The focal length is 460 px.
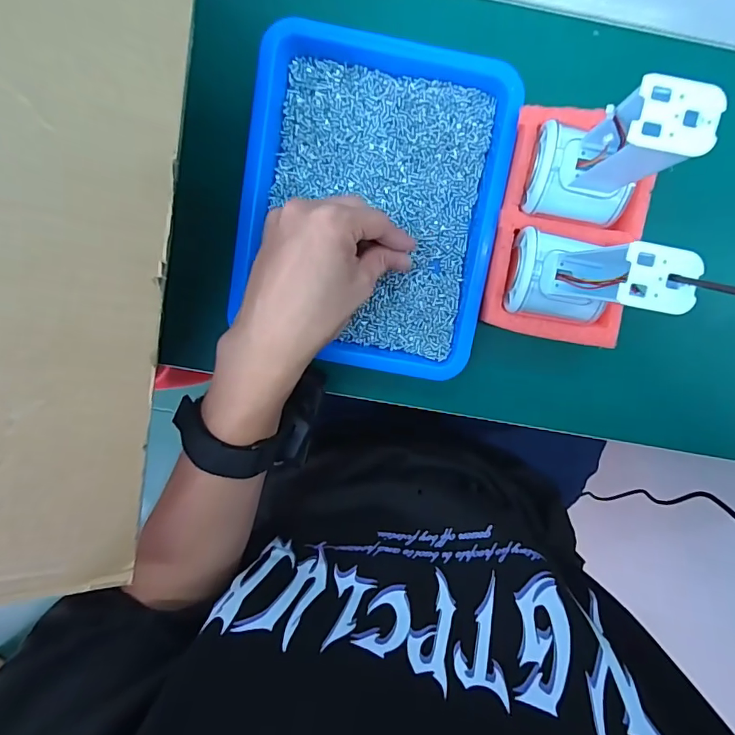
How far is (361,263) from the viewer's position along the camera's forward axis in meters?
0.273

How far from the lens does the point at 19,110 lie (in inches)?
7.52

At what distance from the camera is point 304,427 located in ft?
1.046

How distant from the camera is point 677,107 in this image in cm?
15.4

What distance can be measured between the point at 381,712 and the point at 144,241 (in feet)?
0.829

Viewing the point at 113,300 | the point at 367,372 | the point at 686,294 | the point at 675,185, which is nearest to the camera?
the point at 686,294

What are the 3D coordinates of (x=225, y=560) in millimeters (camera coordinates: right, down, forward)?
(-89, 123, 319)

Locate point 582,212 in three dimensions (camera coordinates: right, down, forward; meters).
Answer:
(0.135, -0.097, 0.265)

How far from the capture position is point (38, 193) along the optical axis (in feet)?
0.657

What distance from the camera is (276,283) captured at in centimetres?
25.4

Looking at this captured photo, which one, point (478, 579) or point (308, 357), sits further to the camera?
point (478, 579)

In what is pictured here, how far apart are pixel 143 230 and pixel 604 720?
1.035 ft

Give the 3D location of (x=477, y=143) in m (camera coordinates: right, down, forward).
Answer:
(0.078, -0.158, 0.302)

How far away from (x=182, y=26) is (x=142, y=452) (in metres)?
0.203

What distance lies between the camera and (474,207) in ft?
1.040

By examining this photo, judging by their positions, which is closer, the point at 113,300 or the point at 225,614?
the point at 113,300

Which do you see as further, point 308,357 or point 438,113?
point 438,113

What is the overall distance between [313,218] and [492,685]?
0.267 metres

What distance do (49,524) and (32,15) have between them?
224 mm

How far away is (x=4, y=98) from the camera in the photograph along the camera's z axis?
188mm

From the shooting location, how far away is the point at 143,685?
0.797ft

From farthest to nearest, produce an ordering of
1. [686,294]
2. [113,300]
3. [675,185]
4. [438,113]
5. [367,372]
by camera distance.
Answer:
[675,185] > [367,372] > [438,113] > [113,300] > [686,294]

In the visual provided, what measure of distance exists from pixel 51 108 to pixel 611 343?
323mm
